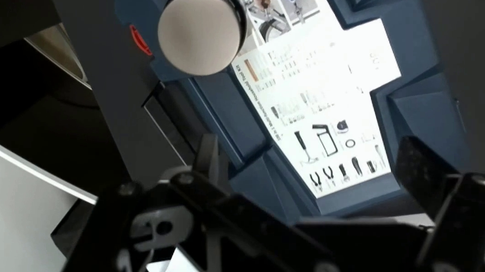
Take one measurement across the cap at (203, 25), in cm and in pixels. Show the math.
Physical size: about 5.5 cm
Opposite edges: (168, 0), (239, 50)
Apparent size = sqrt((239 - 168)^2 + (50 - 0)^2) = 87 px
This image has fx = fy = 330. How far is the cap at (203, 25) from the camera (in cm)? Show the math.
Depth = focal length * physical size / apparent size = 330 * 5.5 / 87 = 20.9 cm
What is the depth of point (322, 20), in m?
0.323
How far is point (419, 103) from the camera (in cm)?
35.5
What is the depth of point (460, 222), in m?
0.087
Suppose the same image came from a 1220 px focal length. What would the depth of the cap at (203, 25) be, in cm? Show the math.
Depth = focal length * physical size / apparent size = 1220 * 5.5 / 87 = 77.1 cm
